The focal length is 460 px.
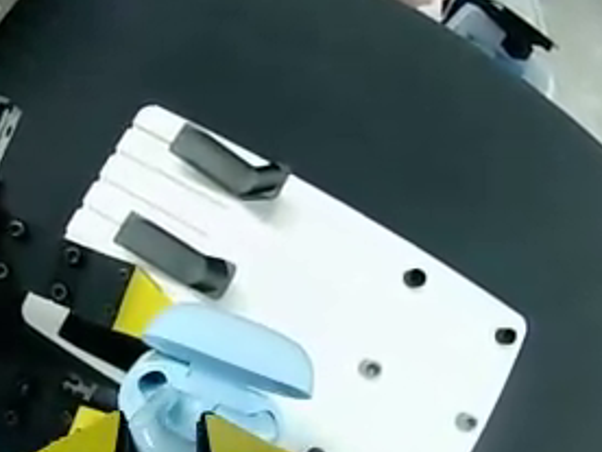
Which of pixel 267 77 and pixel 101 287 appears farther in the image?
pixel 267 77

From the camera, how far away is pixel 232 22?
311mm

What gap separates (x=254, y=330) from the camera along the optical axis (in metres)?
0.115

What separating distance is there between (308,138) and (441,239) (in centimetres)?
11.0

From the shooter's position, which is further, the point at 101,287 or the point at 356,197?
the point at 356,197

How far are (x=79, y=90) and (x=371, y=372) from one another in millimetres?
266

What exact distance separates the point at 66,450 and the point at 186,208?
19.8cm

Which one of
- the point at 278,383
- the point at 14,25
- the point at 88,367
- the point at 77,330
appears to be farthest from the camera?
the point at 14,25

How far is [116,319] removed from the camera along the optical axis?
0.123 metres

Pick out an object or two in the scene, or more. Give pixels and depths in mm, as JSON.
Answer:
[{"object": "earbud", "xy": [160, 407], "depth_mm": 105}, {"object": "case lid", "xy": [225, 352], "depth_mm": 111}]

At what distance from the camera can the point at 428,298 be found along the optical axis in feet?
0.929

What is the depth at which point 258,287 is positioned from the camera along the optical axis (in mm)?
266

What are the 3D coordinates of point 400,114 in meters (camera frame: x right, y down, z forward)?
(0.073, -0.077, 0.316)

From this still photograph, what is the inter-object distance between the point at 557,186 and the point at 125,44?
34.6cm

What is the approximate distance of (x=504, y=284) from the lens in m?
0.304

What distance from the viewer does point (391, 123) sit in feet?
1.027

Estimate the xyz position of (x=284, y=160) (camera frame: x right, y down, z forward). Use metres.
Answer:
(-0.010, -0.042, 0.293)

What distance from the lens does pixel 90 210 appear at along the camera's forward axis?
10.15 inches
